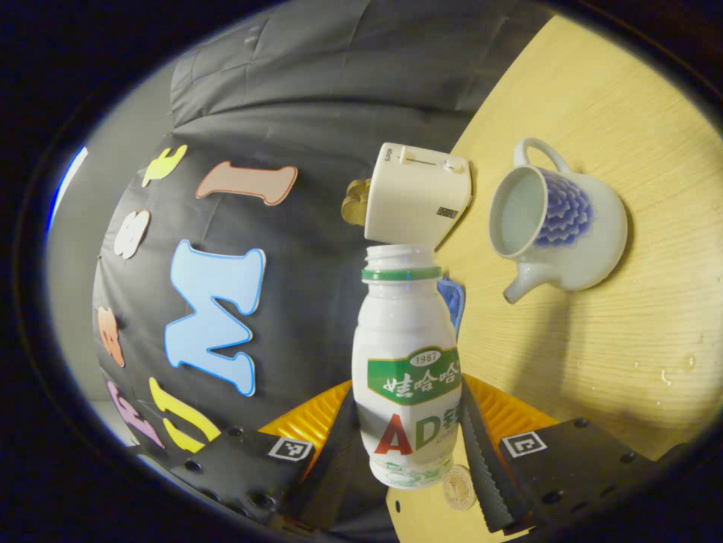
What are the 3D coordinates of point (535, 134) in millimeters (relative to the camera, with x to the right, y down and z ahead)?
(194, -189, 183)

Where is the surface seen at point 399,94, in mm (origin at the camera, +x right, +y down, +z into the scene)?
(82, -614, 542)

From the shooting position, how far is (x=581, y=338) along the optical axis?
108mm

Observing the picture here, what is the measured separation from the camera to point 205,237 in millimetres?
537

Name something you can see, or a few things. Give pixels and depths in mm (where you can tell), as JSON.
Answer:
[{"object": "white uncapped water bottle", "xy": [407, 362]}, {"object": "white toaster", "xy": [416, 194], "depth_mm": 344}, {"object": "round tan coaster", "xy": [459, 486]}, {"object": "lidless white-and-blue teapot", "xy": [566, 226], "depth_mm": 86}]

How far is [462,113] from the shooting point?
0.563m

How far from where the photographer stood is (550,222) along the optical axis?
3.43 inches

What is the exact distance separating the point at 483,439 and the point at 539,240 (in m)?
0.107

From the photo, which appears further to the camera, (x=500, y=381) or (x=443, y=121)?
(x=443, y=121)

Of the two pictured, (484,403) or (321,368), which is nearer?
(484,403)

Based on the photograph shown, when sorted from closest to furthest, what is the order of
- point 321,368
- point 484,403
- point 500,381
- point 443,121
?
1. point 484,403
2. point 500,381
3. point 321,368
4. point 443,121

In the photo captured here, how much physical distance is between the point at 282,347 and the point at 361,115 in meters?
0.743

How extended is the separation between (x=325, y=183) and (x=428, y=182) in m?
0.313

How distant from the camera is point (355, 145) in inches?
23.23

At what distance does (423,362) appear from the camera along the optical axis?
0.093 m

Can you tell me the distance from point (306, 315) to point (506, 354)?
0.401 meters

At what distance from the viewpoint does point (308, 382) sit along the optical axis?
473mm

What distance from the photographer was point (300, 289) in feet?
1.675
